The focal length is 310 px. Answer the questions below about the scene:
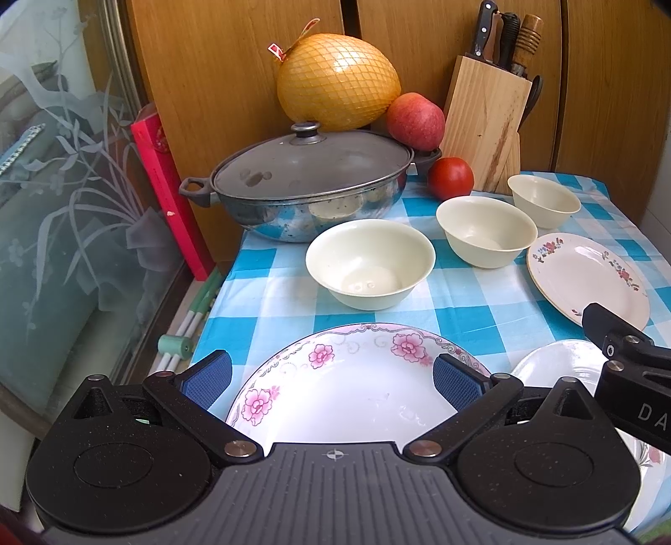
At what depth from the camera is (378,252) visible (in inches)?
12.68

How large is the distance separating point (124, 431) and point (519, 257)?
0.383m

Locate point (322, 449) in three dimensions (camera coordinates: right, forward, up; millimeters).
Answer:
(-3, 61, -36)

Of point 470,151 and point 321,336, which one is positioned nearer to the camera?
point 321,336

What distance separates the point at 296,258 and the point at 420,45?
38.9 centimetres

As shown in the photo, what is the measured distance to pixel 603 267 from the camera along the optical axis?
284 millimetres

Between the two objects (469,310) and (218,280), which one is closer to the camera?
(469,310)

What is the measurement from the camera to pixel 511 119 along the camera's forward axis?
14.27 inches

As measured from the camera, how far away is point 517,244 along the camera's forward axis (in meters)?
0.309

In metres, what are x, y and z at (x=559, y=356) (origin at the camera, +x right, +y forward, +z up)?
(0.178, 0.197, -0.058)

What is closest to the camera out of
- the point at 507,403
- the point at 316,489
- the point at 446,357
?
the point at 316,489

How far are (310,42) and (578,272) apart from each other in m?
0.432

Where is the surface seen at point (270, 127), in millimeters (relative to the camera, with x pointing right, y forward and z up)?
(-115, 500, 278)

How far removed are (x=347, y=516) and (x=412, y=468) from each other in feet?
0.059

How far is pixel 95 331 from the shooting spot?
0.525 m

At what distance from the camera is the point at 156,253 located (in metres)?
0.712

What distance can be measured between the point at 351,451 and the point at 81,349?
685mm

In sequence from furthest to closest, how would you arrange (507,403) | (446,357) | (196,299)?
(196,299), (446,357), (507,403)

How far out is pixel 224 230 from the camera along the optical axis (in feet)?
2.194

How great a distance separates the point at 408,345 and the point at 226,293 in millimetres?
204

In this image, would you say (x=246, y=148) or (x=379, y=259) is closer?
(x=379, y=259)

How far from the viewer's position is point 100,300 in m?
0.539

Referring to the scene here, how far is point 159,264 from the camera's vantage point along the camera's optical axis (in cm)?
72.2
